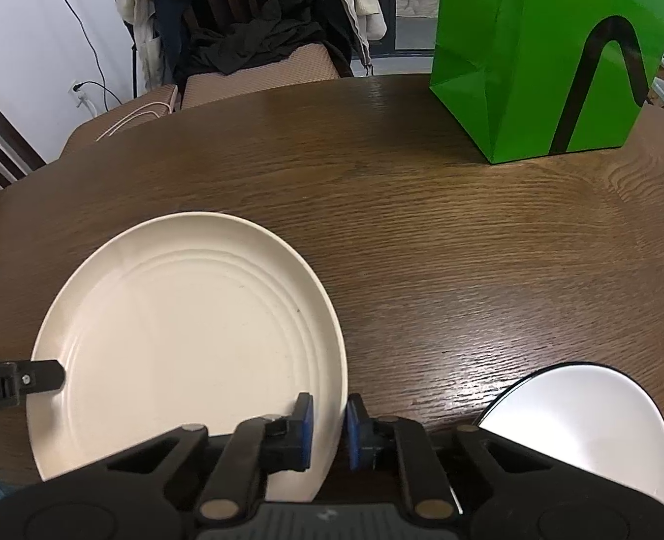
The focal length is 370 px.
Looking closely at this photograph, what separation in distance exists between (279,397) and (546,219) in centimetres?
20.3

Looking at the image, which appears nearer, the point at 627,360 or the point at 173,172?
the point at 627,360

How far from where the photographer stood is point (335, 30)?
0.83 m

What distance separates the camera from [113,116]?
815 millimetres

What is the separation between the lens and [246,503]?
0.05 meters

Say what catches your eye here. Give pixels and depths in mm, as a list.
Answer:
- green bag (545,53): 165 mm

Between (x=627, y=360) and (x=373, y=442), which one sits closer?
(x=373, y=442)

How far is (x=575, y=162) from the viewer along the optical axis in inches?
9.54

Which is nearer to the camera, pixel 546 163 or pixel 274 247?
pixel 274 247

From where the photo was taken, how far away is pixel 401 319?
0.631 feet

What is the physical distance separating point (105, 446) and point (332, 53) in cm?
95.7

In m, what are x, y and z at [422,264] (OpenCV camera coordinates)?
(0.052, -0.004, 0.207)

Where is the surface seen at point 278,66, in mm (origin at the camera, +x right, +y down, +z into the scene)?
(-123, -489, 769)

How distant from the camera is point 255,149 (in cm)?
26.5

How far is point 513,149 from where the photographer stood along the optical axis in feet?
0.77

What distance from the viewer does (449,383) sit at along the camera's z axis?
174 millimetres

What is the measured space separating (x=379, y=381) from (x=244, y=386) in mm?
67

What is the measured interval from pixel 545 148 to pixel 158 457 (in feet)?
0.99
